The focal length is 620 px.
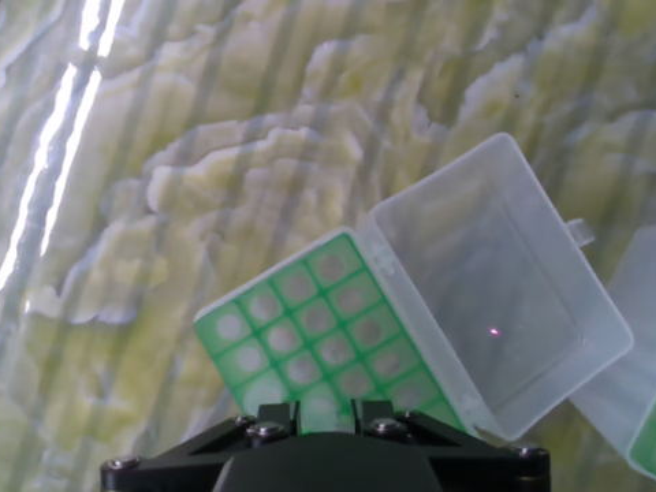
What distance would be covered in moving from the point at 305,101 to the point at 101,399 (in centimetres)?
24.6

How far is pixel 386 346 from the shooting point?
0.794 ft

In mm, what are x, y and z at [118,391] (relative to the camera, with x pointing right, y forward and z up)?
(-143, 427, -99)

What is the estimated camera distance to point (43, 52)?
16.67 inches

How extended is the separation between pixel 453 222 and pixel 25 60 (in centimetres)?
30.9

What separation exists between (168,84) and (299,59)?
0.090 metres

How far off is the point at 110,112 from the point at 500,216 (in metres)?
0.271

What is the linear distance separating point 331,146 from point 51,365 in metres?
0.243

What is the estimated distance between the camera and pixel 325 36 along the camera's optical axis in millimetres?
410

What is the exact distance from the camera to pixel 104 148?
16.63 inches

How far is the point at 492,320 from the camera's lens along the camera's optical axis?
0.406 meters

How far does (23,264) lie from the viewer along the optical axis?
42.9 centimetres

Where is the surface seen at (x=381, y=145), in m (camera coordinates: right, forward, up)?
(0.036, 0.409, 0.067)

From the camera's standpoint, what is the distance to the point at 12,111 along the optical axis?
426mm

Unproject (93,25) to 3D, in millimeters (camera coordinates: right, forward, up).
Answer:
(-158, 420, 149)

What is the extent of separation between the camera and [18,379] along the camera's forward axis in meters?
0.432

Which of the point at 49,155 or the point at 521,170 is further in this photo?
the point at 49,155

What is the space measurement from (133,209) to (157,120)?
0.205ft

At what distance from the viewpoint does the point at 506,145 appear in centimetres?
40.0
